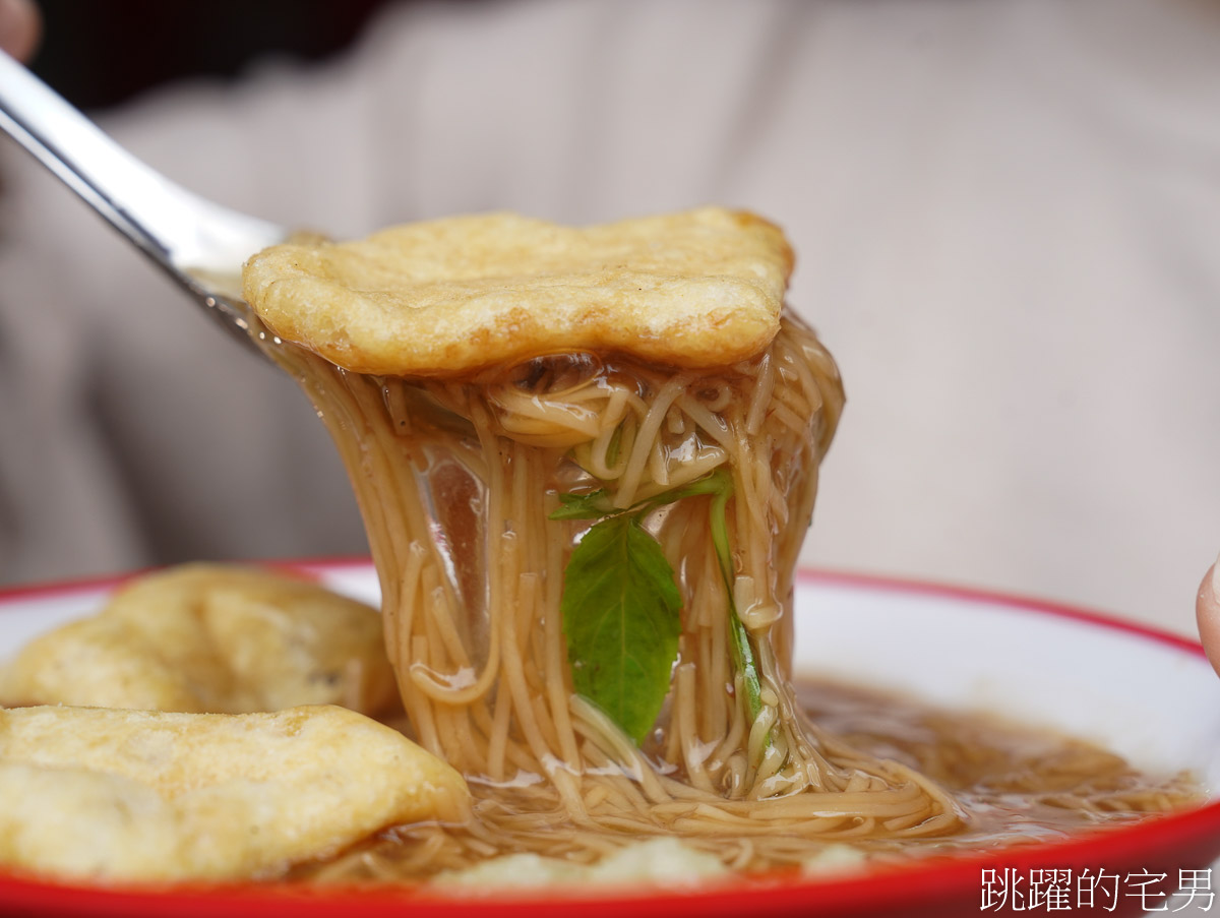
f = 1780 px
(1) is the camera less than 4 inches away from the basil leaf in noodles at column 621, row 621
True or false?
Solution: False
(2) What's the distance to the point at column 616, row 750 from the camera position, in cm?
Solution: About 20.0 centimetres
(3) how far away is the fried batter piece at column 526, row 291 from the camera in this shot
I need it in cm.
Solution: About 18.9 centimetres
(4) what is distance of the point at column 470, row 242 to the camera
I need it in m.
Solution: About 0.224 metres
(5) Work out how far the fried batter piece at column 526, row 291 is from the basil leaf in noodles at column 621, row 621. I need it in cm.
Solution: About 3.9 centimetres
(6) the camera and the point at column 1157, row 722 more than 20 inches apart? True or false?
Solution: False
